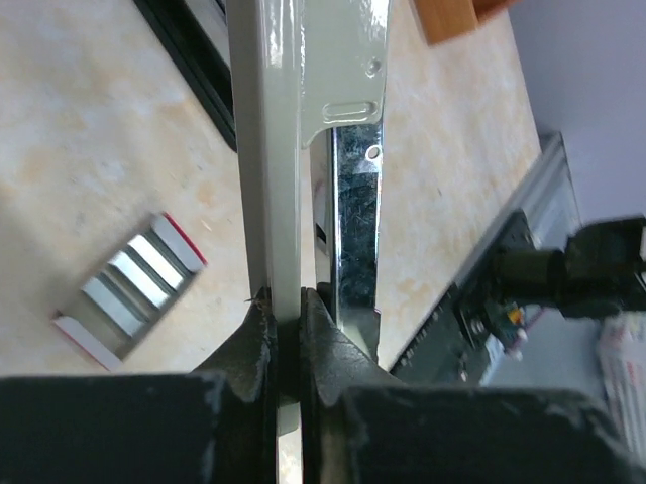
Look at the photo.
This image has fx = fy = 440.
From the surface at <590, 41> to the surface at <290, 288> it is 67.8 cm.
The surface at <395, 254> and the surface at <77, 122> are 26.6 cm apart.
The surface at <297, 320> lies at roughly 11.0 cm from the camera.
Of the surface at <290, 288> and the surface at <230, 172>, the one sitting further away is the surface at <230, 172>.
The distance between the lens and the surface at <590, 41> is 60.8 cm.
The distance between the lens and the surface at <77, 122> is 20.0 cm.
